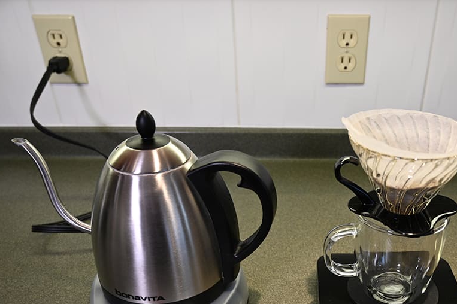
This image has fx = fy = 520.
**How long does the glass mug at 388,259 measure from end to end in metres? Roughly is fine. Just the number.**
0.12

